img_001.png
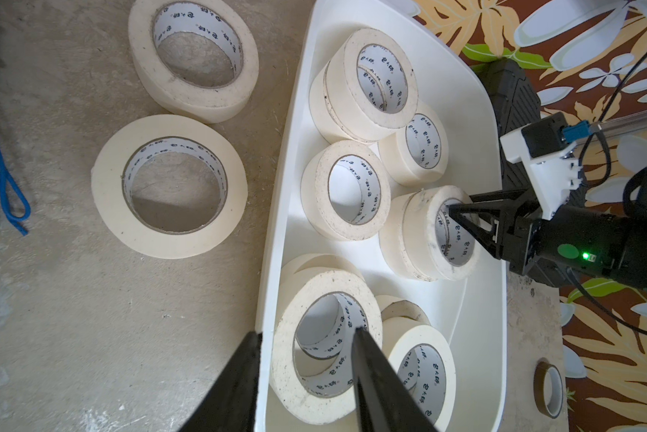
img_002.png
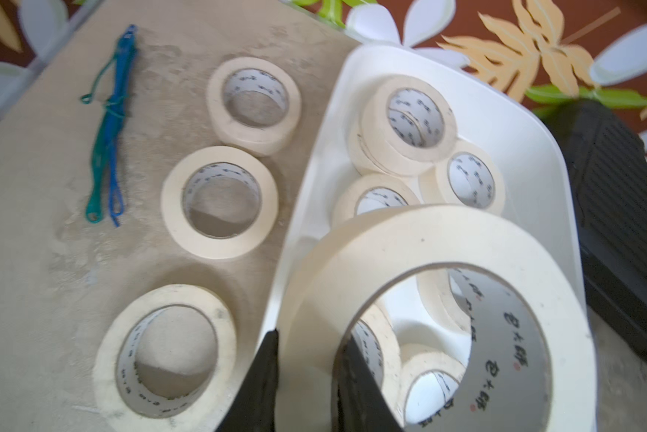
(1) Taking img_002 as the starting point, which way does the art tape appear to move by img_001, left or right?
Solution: Right.
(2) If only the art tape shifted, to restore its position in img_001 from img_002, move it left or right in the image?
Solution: Right.
